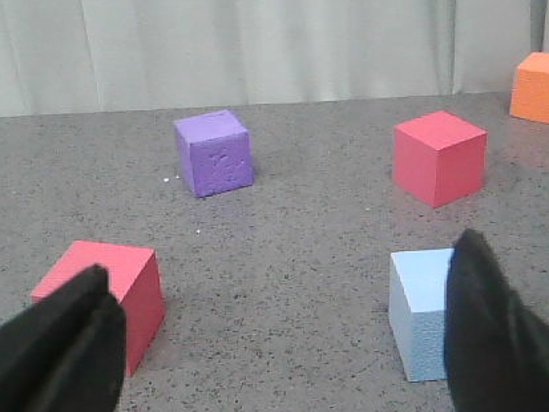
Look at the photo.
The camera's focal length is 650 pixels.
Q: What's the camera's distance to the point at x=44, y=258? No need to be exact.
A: Around 564 mm.
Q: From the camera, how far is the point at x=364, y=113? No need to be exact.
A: Around 779 mm.
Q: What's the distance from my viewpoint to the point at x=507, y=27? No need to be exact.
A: Around 763 mm.
